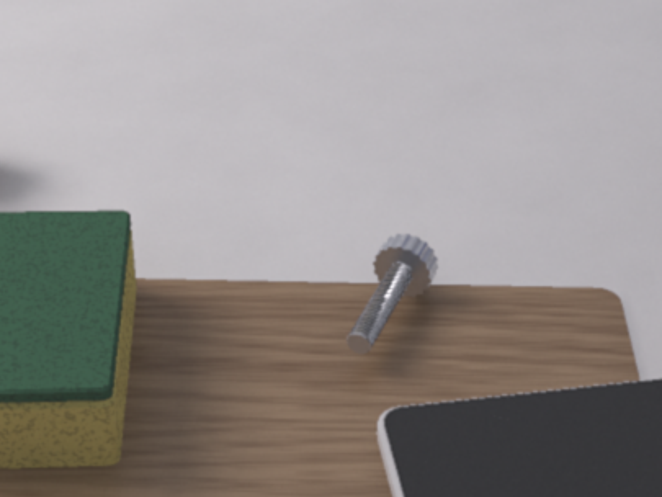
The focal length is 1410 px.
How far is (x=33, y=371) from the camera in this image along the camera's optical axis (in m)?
0.46

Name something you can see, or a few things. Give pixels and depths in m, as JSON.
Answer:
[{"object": "sponge", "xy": [26, 342], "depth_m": 0.473}, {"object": "phone", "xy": [595, 468], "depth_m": 0.470}, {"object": "bolt", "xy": [398, 280], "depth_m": 0.536}]

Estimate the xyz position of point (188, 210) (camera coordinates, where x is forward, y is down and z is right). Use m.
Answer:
(0.599, -0.016, -0.060)

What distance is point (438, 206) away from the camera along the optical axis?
0.60m

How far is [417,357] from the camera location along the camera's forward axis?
525 millimetres

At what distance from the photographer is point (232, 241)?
582 mm

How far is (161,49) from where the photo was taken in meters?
0.71

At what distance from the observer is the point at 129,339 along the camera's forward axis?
521 millimetres

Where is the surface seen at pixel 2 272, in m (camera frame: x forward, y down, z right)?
(0.503, 0.008, -0.115)

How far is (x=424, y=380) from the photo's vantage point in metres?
0.52

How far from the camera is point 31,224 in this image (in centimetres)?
52.5

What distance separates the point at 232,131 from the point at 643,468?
0.872ft
